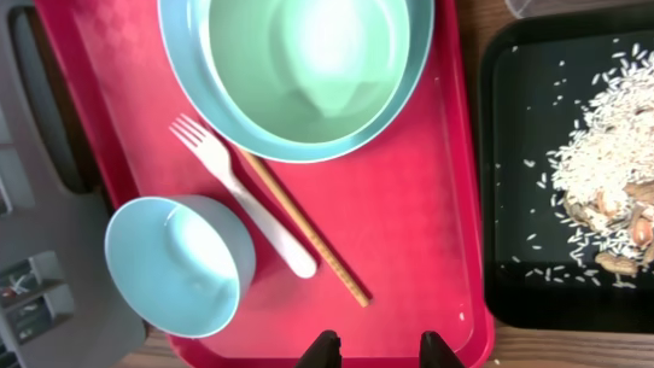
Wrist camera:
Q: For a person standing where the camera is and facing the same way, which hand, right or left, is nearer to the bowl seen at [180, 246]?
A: Left
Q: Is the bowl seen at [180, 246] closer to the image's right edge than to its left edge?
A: No
